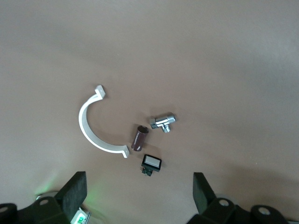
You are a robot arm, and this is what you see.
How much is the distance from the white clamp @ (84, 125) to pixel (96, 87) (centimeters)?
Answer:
10.8 centimeters or so.
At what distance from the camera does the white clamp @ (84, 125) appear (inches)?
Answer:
That's 18.1 inches.
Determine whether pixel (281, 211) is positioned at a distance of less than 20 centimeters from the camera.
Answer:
no
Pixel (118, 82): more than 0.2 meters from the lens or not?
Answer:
yes
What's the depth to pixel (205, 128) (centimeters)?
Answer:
It's 43.1 centimeters away.
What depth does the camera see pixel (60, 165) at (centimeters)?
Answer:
56.6 centimeters from the camera.
